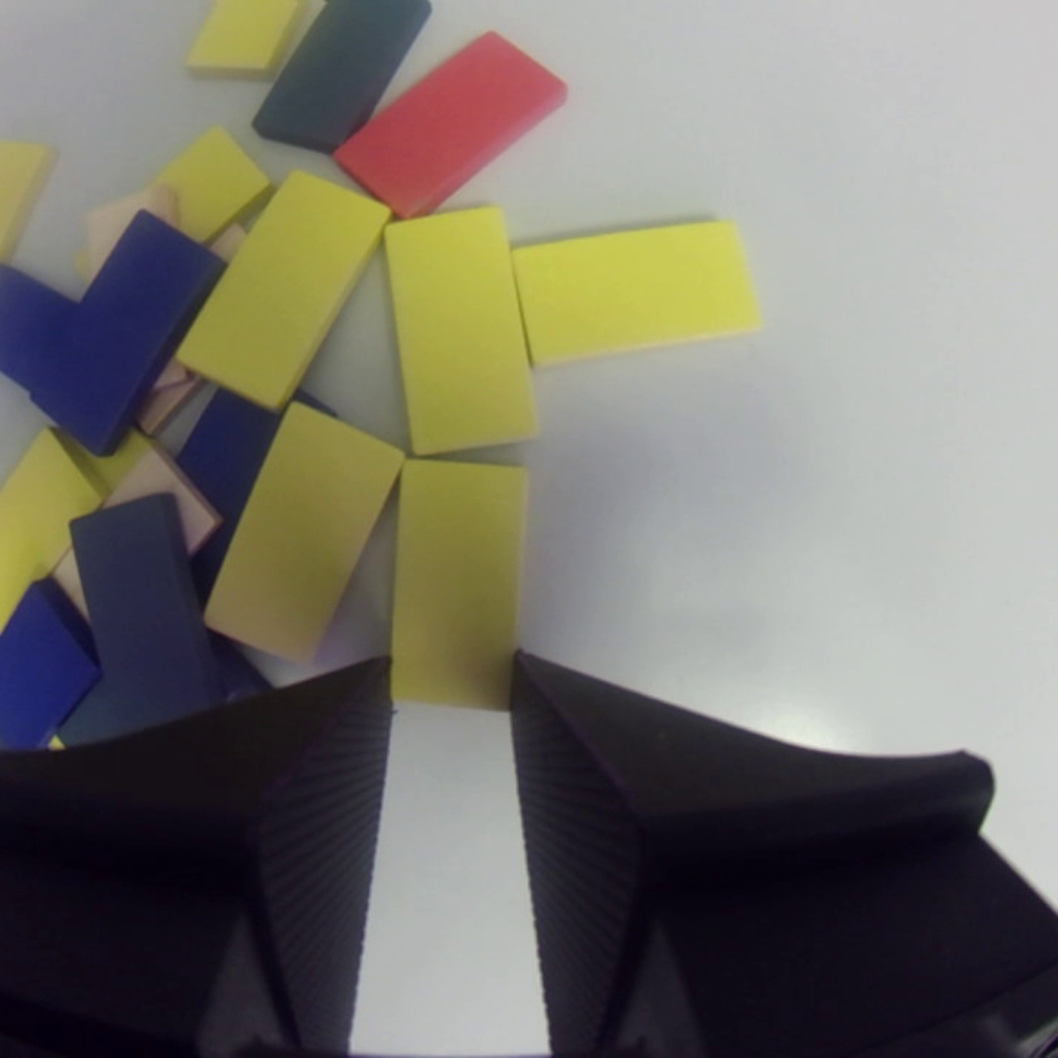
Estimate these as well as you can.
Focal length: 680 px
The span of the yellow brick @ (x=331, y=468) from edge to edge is two centimetres.
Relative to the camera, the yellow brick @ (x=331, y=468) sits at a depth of eleven centimetres.
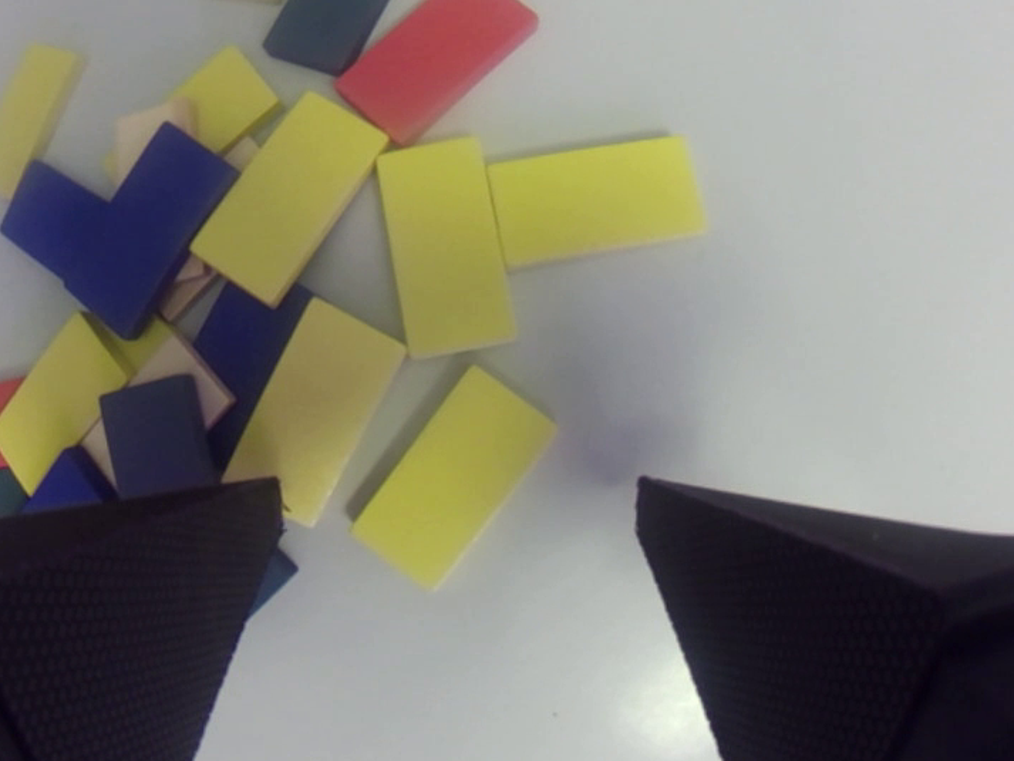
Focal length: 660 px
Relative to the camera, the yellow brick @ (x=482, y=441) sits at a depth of twelve centimetres.
